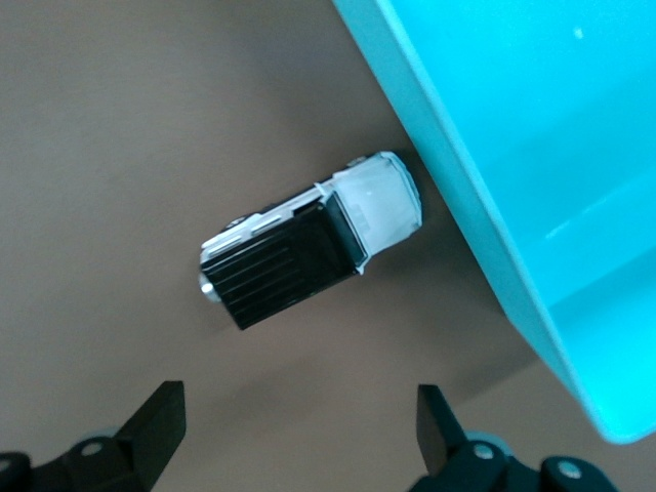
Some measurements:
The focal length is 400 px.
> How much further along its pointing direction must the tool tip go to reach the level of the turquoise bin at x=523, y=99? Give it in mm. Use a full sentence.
Projected onto the approach axis, the distance from the fingertips to the turquoise bin at x=523, y=99 comes to 87 mm.
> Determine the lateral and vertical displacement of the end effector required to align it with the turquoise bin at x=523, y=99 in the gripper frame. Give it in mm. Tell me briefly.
You'd move 127 mm right and 139 mm up.
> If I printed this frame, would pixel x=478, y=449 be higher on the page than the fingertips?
No.
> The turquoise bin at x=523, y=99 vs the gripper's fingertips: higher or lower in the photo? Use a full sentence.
In the photo, the turquoise bin at x=523, y=99 appears higher than the gripper's fingertips.
